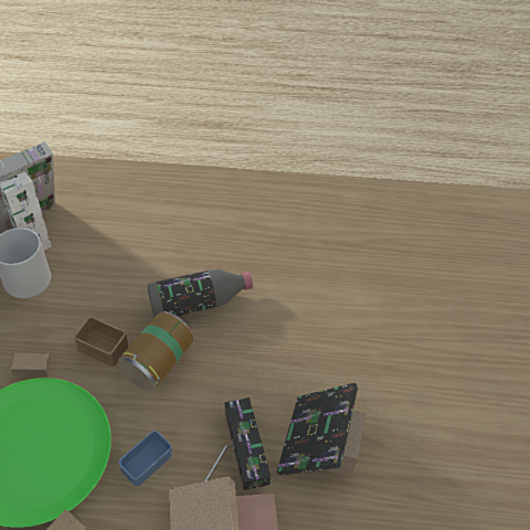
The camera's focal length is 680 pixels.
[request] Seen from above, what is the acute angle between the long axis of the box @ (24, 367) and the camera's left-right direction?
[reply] 1°
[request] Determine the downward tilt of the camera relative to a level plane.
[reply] 50°
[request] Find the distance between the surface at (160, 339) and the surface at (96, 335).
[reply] 14.7cm
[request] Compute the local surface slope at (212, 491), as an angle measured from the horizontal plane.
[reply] 20°
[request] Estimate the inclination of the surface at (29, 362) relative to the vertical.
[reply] 90°
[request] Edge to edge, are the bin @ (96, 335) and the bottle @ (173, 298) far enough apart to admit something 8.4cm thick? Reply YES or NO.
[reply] NO
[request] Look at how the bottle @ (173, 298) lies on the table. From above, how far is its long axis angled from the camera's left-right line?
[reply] 18°
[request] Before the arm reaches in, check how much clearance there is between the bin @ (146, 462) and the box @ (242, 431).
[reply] 9.1cm
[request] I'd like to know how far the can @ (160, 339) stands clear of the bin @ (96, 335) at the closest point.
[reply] 1.9cm
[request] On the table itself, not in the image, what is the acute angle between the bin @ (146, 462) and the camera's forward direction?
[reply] 39°
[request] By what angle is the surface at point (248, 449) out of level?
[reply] 0°
